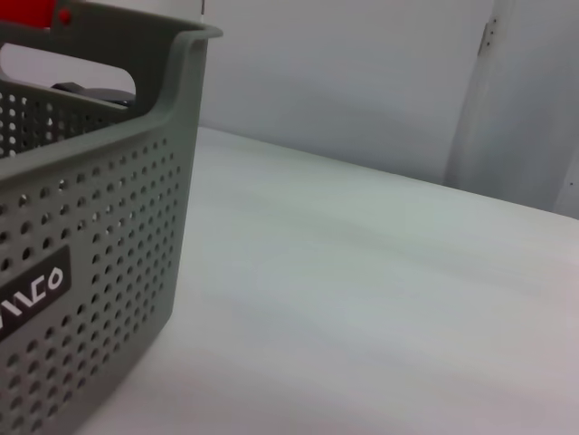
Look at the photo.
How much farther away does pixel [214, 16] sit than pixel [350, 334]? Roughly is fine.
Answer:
41 centimeters
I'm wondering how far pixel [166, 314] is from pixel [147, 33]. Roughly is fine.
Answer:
18 centimeters
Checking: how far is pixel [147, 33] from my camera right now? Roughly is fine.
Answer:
35 centimeters
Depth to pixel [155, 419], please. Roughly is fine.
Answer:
30 centimeters
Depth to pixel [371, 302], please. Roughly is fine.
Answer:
45 centimeters
